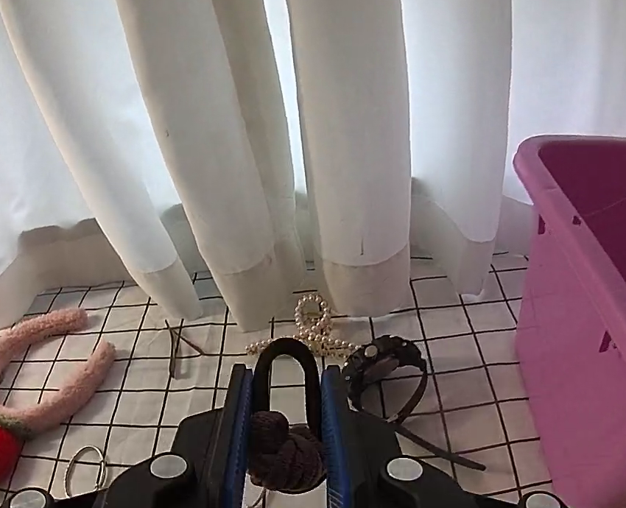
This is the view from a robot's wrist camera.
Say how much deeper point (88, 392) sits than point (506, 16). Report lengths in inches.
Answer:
3.7
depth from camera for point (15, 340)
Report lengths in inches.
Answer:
16.4
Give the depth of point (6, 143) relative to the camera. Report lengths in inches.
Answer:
16.3
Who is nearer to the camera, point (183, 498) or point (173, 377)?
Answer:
point (183, 498)
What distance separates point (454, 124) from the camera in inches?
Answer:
14.4
